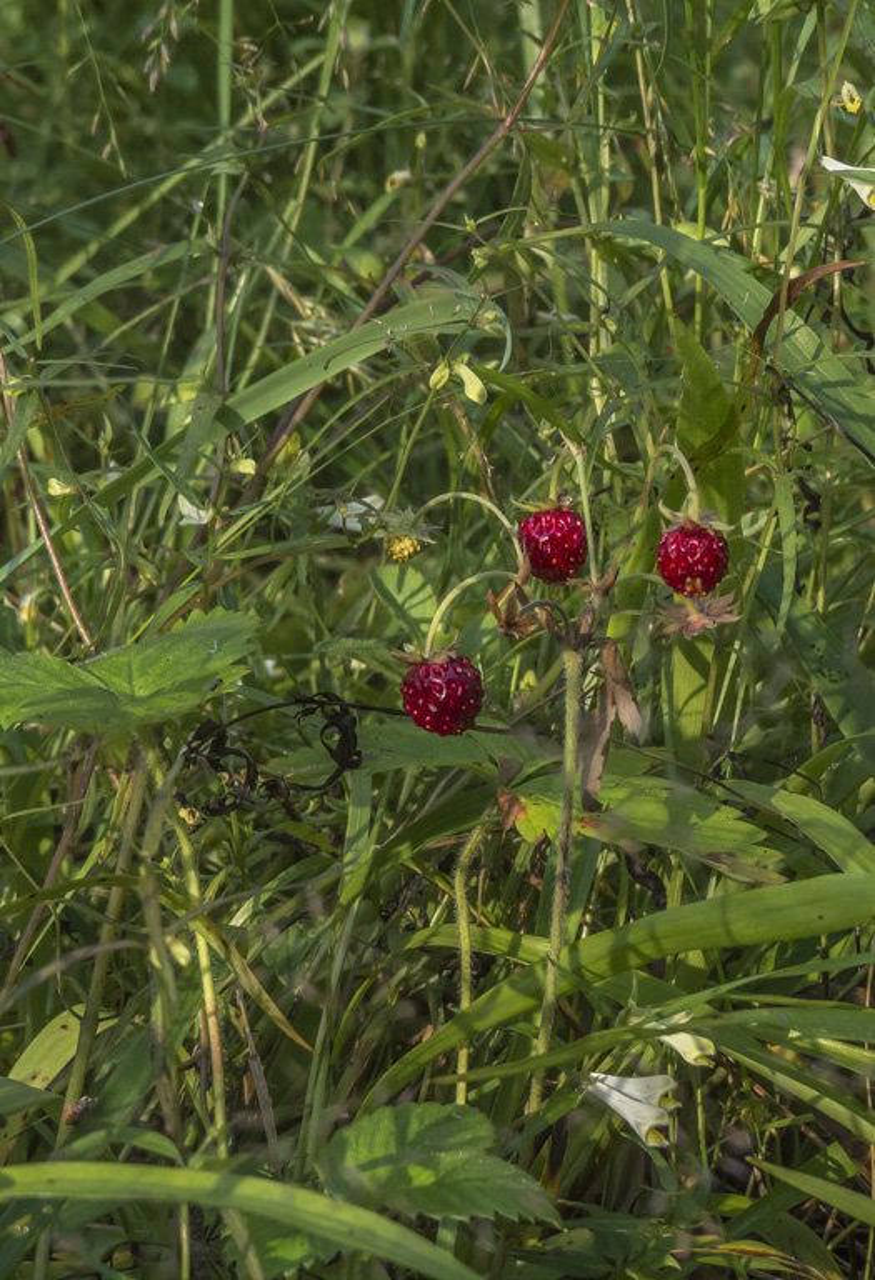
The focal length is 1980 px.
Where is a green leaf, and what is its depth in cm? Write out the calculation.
Pixel: (657, 822)
Edges: (514, 792), (860, 869)
Apparent size = √((860 - 514)² + (869 - 792)²) = 354 px
True size ≈ 5.6 cm
Depth = focal length · true size / apparent size = 1980 · 5.6 / 354 = 31.3 cm
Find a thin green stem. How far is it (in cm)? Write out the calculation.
Pixel: (562, 862)
Edges: (532, 1112), (575, 649)
Apparent size = √((575 - 532)² + (1112 - 649)²) = 465 px
True size ≈ 6.7 cm
Depth = focal length · true size / apparent size = 1980 · 6.7 / 465 = 28.5 cm
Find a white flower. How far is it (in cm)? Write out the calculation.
Pixel: (637, 1102)
Edges: (590, 1072), (667, 1120)
Apparent size = √((667 - 590)² + (1120 - 1072)²) = 91 px
True size ≈ 1.4 cm
Depth = focal length · true size / apparent size = 1980 · 1.4 / 91 = 30.5 cm
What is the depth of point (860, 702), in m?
0.360
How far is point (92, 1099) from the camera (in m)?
0.305
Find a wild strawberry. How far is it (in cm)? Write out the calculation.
Pixel: (442, 694)
Edges: (404, 679), (479, 707)
Apparent size = √((479 - 404)² + (707 - 679)²) = 80 px
True size ≈ 1.2 cm
Depth = focal length · true size / apparent size = 1980 · 1.2 / 80 = 29.7 cm
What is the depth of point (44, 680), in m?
0.304
